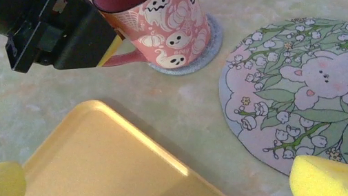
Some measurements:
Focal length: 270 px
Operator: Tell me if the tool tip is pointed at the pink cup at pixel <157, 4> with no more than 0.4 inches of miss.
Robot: no
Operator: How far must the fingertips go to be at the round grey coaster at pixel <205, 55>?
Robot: 241 millimetres
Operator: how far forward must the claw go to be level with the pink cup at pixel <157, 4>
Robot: 158 millimetres
